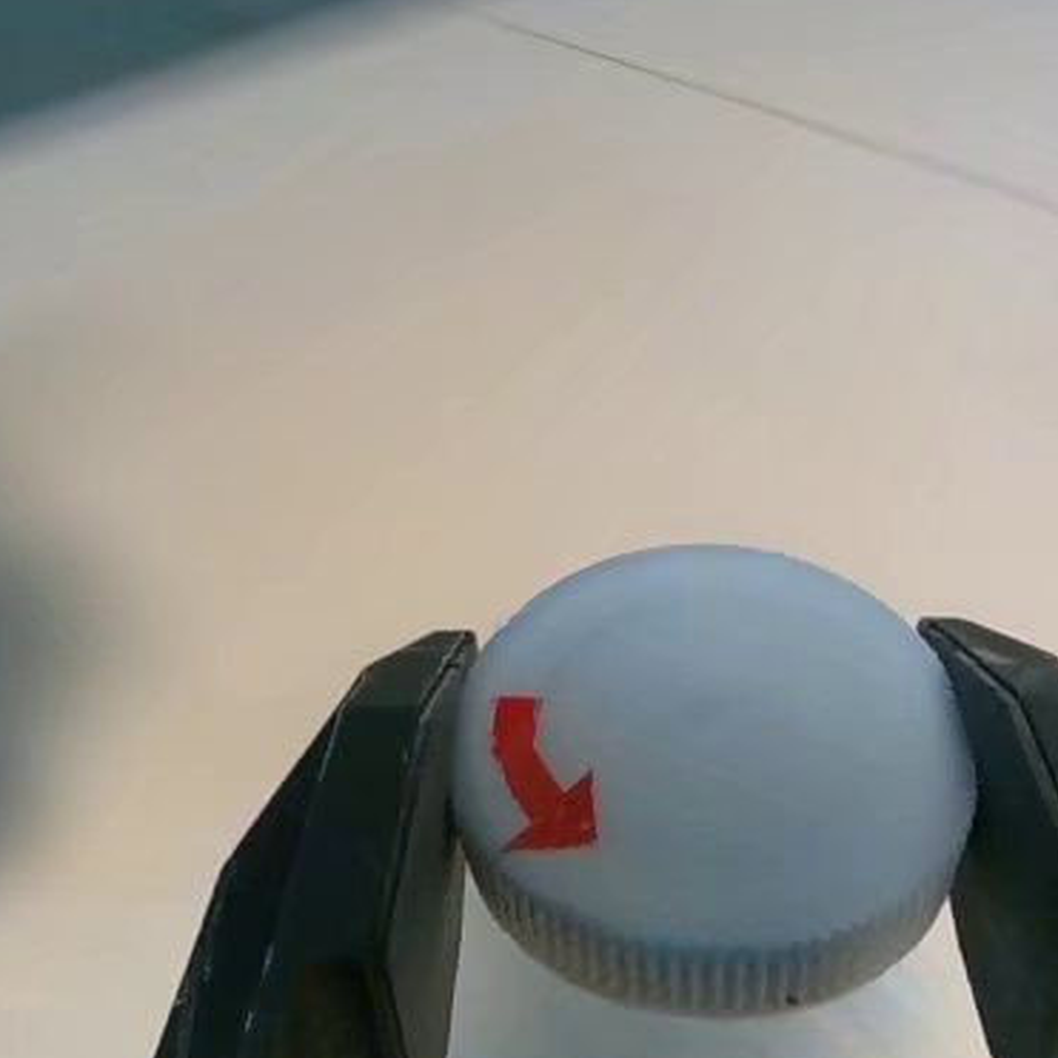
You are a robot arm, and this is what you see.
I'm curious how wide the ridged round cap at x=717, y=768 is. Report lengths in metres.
I'd put it at 0.049 m.

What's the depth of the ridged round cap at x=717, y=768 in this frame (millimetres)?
Somewhere near 101 mm.

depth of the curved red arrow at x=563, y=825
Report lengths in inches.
About 3.9 in from the camera.

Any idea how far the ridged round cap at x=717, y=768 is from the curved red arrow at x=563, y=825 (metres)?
Somewhere around 0.015 m.

